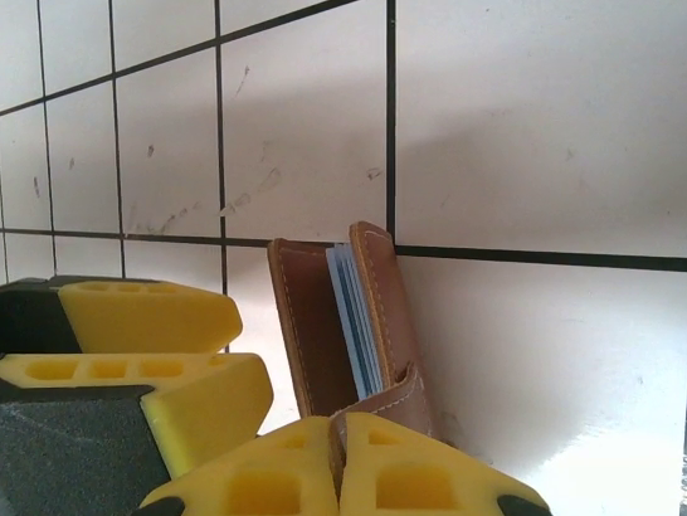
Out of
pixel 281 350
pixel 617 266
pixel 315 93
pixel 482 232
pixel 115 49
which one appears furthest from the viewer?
pixel 115 49

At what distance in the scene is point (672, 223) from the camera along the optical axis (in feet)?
0.464

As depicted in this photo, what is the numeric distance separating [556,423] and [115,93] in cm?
30.1

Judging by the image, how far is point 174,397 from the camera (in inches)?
4.12

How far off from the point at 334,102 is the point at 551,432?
14.8 centimetres

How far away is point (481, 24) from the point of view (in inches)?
6.62

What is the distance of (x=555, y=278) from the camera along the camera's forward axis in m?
0.161

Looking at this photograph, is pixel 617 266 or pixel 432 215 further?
pixel 432 215

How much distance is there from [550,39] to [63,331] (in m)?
0.185

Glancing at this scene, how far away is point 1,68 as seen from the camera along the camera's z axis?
0.406 meters

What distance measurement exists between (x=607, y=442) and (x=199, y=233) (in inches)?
8.14

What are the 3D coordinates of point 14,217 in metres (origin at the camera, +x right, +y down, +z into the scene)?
(-0.282, -0.035, 0.413)

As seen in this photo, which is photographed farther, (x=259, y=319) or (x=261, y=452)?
(x=259, y=319)

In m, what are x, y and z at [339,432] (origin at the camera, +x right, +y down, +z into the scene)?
(-0.001, 0.029, 0.082)

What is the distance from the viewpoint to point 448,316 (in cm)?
18.4

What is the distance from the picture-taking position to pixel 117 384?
0.107 m

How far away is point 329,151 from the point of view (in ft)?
0.690

